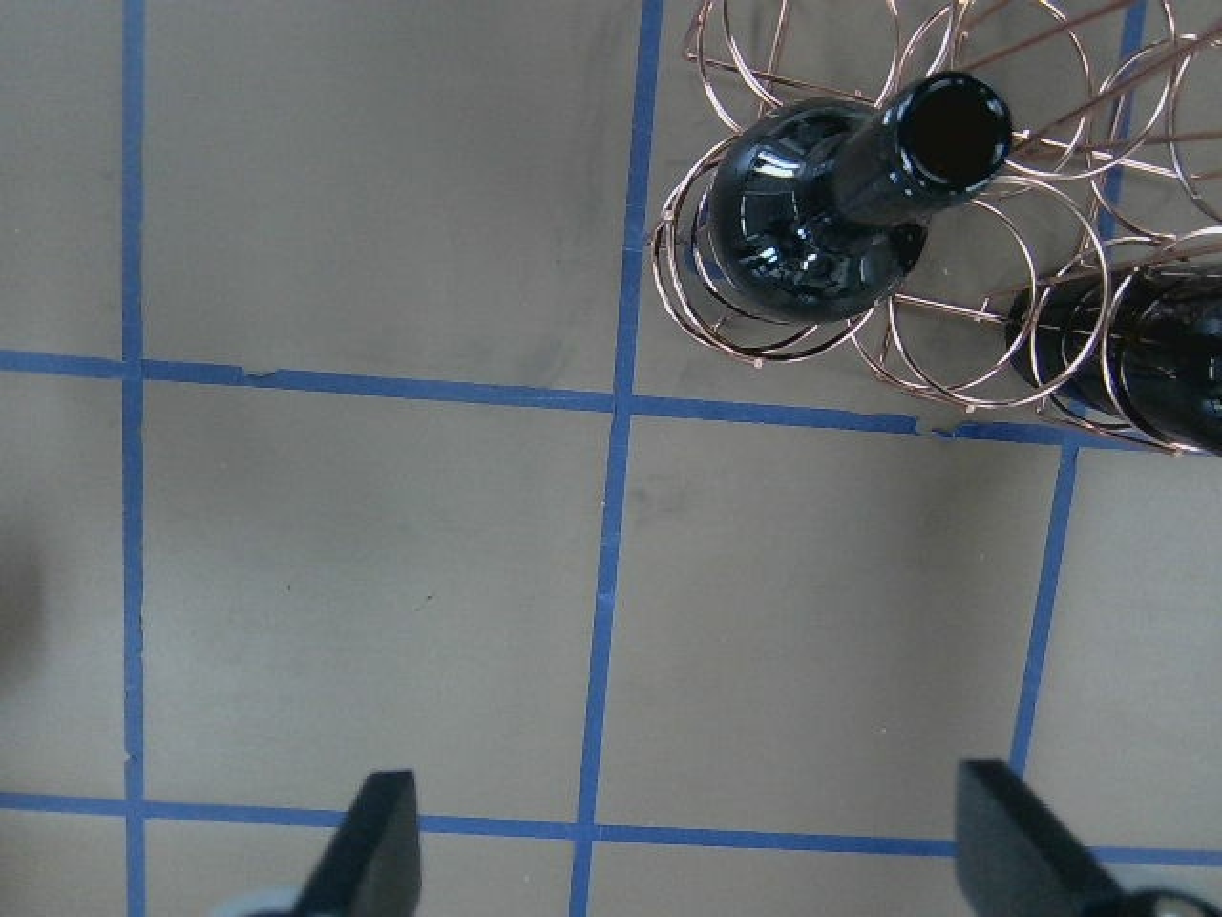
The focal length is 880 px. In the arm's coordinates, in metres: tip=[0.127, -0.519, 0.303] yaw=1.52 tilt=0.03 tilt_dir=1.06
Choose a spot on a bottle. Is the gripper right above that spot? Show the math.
Bottle: pixel (825, 195)
Spot straight below the gripper: (622, 508)
Error right in the image ≈ 0.053 m
Error up in the image ≈ 0.121 m
Image right, in the arm's axes = (cos(yaw), sin(yaw)) = (cos(1.52), sin(1.52)) = (0.051, 0.999)
Image up, in the arm's axes = (-sin(yaw), cos(yaw)) = (-0.999, 0.051)
Move = error right * image right + error up * image up = 0.053 * (0.051, 0.999) + 0.121 * (-0.999, 0.051) = (-0.118, 0.059) m
New position = tip + move = (0.127, -0.519) + (-0.118, 0.059) = (0.009, -0.460) m
Distance to move = sqrt((-0.118)^2 + 0.059^2) = 0.132 m
Lined up (within 0.02 m)? 0.132 >= 0.02, so no
